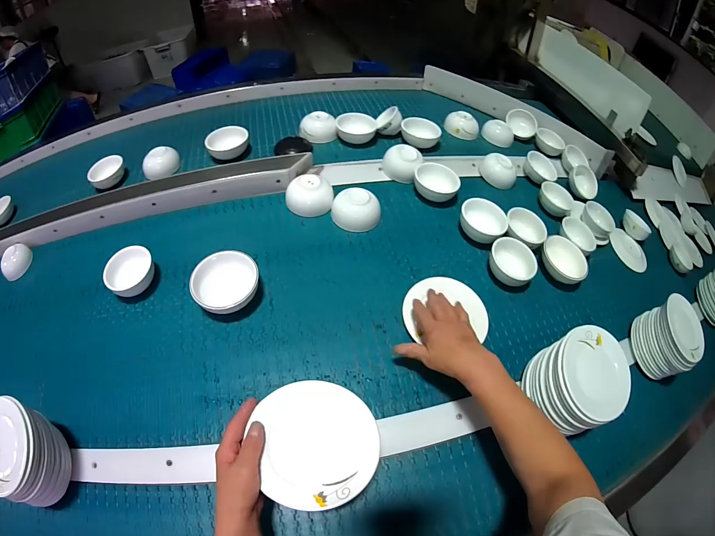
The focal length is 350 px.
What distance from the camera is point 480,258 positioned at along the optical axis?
68.8cm

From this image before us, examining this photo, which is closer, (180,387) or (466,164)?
(180,387)

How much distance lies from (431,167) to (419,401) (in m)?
0.493

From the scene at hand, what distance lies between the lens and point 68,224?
615mm

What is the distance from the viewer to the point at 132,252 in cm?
54.8

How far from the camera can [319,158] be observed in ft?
2.654

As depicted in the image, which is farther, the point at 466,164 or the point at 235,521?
the point at 466,164

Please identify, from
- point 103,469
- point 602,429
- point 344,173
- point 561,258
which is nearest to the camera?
point 103,469

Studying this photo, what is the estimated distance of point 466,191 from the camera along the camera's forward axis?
80.8 cm

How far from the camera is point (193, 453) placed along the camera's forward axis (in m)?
0.411

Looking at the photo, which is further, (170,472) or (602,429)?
(602,429)

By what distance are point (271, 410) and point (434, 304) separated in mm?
291

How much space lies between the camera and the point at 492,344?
22.57 inches

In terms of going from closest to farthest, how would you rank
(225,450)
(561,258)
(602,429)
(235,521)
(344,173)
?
(235,521)
(225,450)
(602,429)
(561,258)
(344,173)

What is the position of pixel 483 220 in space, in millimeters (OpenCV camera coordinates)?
(257, -98, 682)

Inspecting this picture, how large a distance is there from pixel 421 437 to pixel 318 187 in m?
0.492

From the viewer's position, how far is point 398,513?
397 mm

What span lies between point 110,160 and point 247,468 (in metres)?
0.783

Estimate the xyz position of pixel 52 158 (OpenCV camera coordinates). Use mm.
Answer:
(-963, -392, 783)

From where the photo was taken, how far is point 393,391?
508 mm

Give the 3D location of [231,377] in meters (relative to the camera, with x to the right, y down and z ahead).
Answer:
(-0.188, 0.165, 0.492)

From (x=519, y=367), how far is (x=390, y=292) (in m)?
0.265

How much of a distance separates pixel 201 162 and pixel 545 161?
0.919 meters
